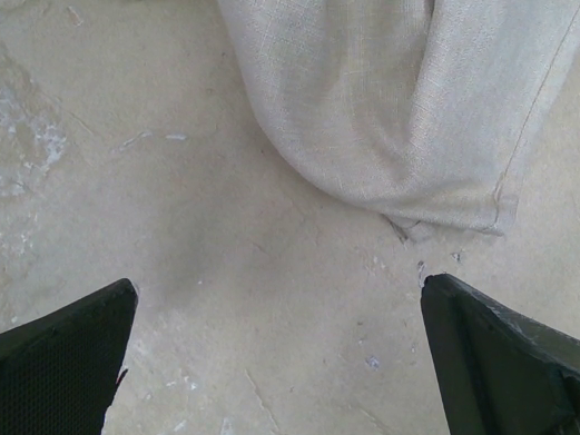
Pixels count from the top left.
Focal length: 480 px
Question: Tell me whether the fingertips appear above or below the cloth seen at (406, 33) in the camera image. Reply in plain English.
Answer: The fingertips appear below the cloth seen at (406, 33) in the camera image.

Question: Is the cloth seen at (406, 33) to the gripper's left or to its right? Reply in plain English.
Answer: The side of the gripper that the cloth seen at (406, 33) is on is the right.

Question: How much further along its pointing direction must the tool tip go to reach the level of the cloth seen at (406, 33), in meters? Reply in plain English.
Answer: For the fingertips to be even with the cloth seen at (406, 33), the arm must advance 0.116m.

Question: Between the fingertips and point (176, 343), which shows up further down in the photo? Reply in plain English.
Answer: Point (176, 343) is further down in the photo.

